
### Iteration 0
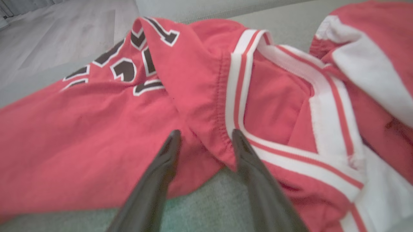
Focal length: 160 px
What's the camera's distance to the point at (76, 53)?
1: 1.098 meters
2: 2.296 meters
1: 1.098 meters

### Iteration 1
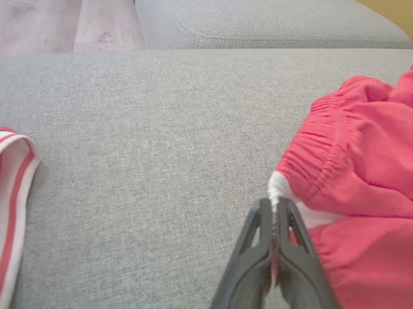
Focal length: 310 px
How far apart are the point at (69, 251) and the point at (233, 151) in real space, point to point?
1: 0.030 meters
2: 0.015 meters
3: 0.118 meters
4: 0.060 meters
3: 0.118 meters
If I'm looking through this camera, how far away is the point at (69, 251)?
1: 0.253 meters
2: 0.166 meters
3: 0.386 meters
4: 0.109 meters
2: 0.166 meters
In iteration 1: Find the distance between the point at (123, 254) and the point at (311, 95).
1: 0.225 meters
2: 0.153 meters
1: 0.225 meters
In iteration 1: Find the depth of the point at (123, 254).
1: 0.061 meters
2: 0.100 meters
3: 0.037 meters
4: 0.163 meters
4: 0.163 meters
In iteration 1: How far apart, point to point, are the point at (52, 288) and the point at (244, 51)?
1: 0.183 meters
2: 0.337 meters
2: 0.337 meters
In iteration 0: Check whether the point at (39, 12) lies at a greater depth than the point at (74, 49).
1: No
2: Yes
2: Yes
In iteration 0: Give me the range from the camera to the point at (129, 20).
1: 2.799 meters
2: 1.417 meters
2: 1.417 meters
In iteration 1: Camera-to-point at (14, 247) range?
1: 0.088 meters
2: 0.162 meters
2: 0.162 meters
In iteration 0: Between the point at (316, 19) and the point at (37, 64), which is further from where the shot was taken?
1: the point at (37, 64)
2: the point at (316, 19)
1: the point at (37, 64)
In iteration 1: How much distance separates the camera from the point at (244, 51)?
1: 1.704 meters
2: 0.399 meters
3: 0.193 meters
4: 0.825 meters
2: 0.399 meters
